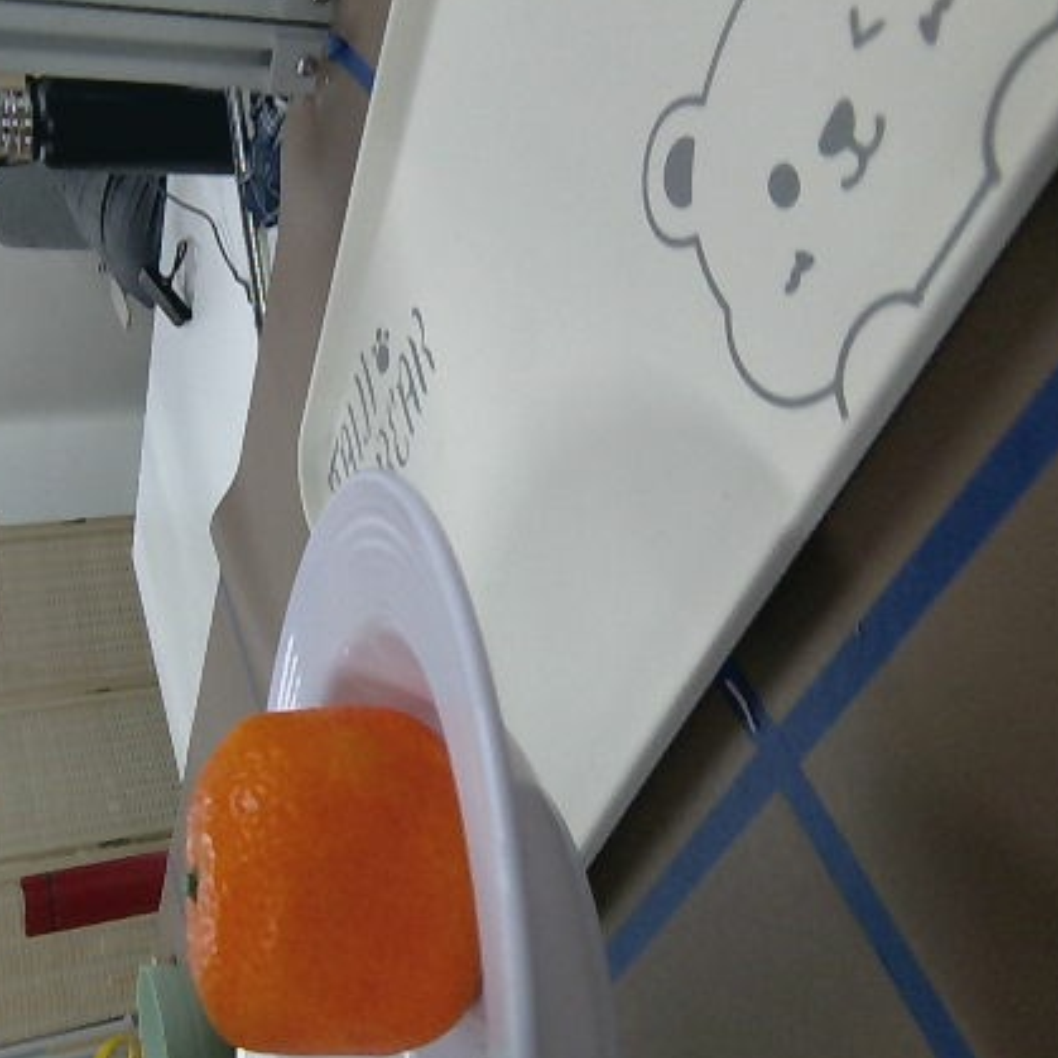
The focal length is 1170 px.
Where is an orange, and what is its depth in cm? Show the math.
Location: (326, 890)
Endpoints: (327, 710), (335, 1054)
Apparent size = √((335 - 327)² + (1054 - 710)²) = 344 px
Actual size ≈ 5.6 cm
Distance = focal length × actual size / apparent size = 1170 × 5.6 / 344 = 19.0 cm
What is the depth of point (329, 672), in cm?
24.9
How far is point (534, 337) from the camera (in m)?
0.363
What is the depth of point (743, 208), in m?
0.269
